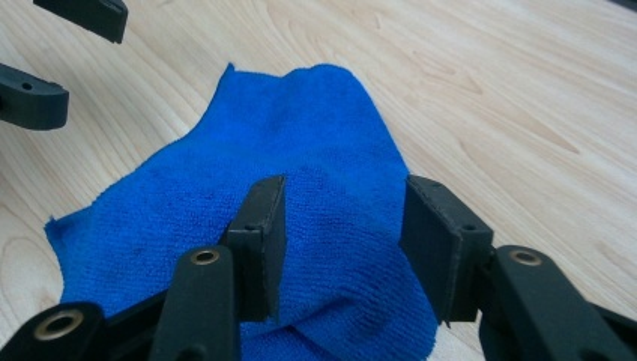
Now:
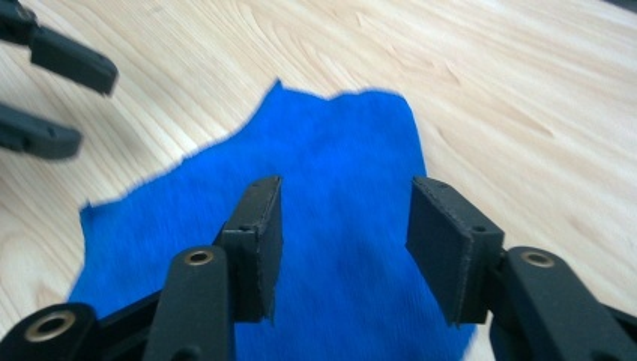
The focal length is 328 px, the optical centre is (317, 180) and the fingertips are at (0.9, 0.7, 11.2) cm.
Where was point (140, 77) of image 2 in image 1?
[149, 73]
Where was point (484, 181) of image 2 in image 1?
[508, 199]
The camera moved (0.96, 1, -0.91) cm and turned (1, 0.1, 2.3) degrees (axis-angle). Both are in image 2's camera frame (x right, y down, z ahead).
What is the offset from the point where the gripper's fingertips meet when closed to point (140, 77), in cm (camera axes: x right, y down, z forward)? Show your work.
In image 1: (149, 73)
Lens distortion: small
Without the rotation = (149, 73) rotated by (-1, -0.1, -2.3) degrees = (145, 86)
Disparity in y = 86 - 77 = 9 px, too small to triangulate
Depth by eye ≈ 24.9 cm
Right of the camera ≈ -13.6 cm
Down from the camera ≈ -7.9 cm
Offset = (right, down, depth) - fingertips = (-13.6, -7.9, 24.9) - (0.9, 0.7, 11.2) = (-14.5, -8.6, 13.7) cm
If I closed now, would that point be between the fingertips? no
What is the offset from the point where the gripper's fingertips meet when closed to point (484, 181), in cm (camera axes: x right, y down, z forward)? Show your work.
In image 1: (508, 199)
Lens distortion: small
Without the rotation = (508, 199) rotated by (-1, -0.1, -2.3) degrees = (508, 197)
Disparity in x = 508 - 484 = 24 px
Pixels from centre = 508 - 317 = 191 px
Depth = (focal length × move right - pixels from centre × move ahead) / disparity = (328 × 0.96 - 191 × (-0.91)) / 24 = (314.88 - (-173.81)) / 24 = 488.69 / 24 = 20.4 cm
Right of the camera = (x - centre x) × depth / focal length = (484 - 317) × 20.4 / 328 = 10.4 cm
Down from the camera = (y - centre y) × depth / focal length = (181 - 180) × 20.4 / 328 = 0.1 cm
Offset = (right, down, depth) - fingertips = (10.4, 0.1, 20.4) - (0.9, 0.7, 11.2) = (9.5, -0.6, 9.2) cm
If I closed now, would that point be between the fingertips? no
